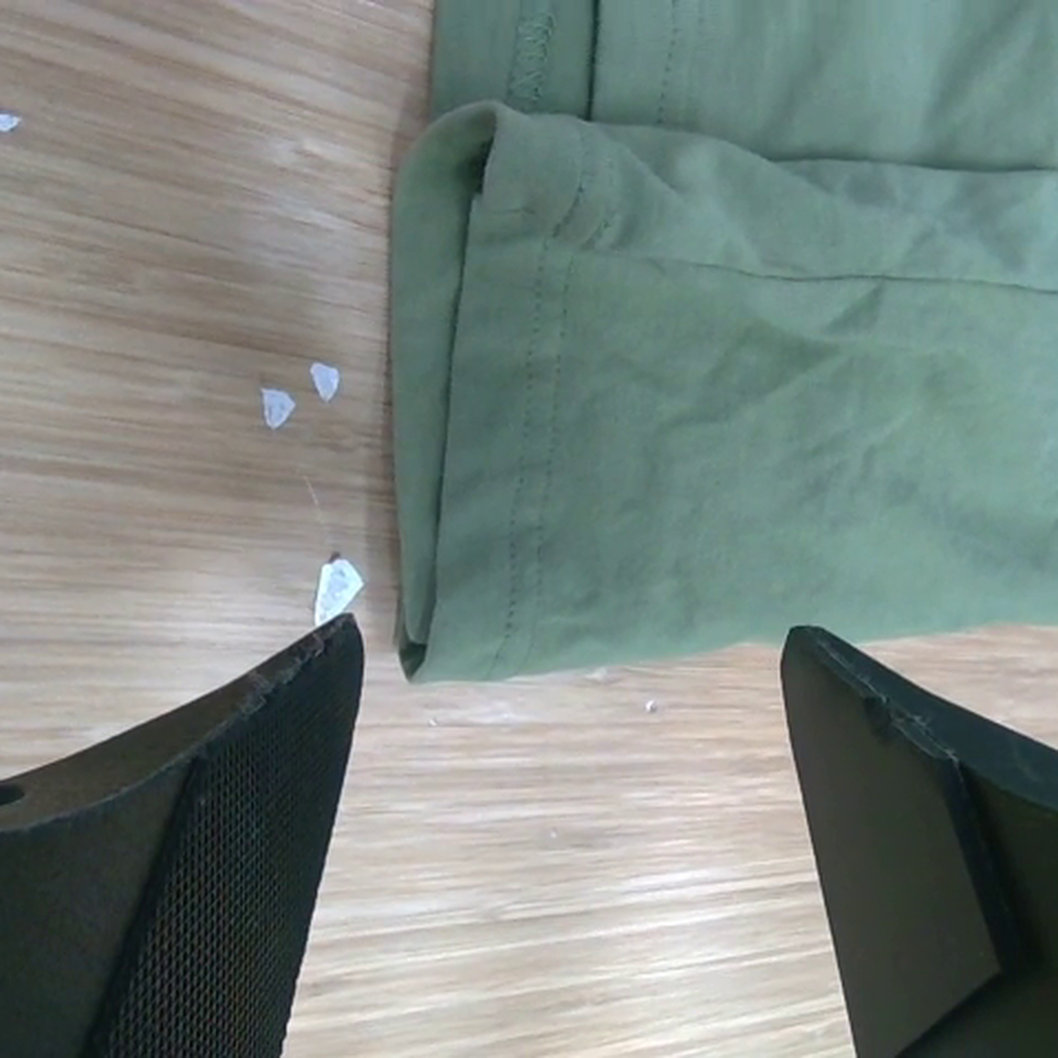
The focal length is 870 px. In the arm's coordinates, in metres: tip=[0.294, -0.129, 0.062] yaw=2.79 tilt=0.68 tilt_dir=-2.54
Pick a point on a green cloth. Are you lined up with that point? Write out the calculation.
Green cloth: pixel (882, 373)
Going straight down, the gripper lands at: (500, 564)
Offset right in the image ≈ 0.110 m
Offset up in the image ≈ 0.032 m
Image right, in the arm's axes = (cos(yaw), sin(yaw)) = (cos(2.79), sin(2.79)) = (-0.939, 0.344)
Image up, in the arm's axes = (-sin(yaw), cos(yaw)) = (-0.344, -0.939)
Move = offset right × image right + offset up × image up = 0.110 × (-0.939, 0.344) + 0.032 × (-0.344, -0.939) = (-0.114, 0.008) m
Target = tip + move = (0.294, -0.129) + (-0.114, 0.008) = (0.180, -0.121) m
Length of the move = √((-0.114)² + 0.008²) = 0.114 m
Lined up (within 0.02 m)? 0.114 ≥ 0.02, so no
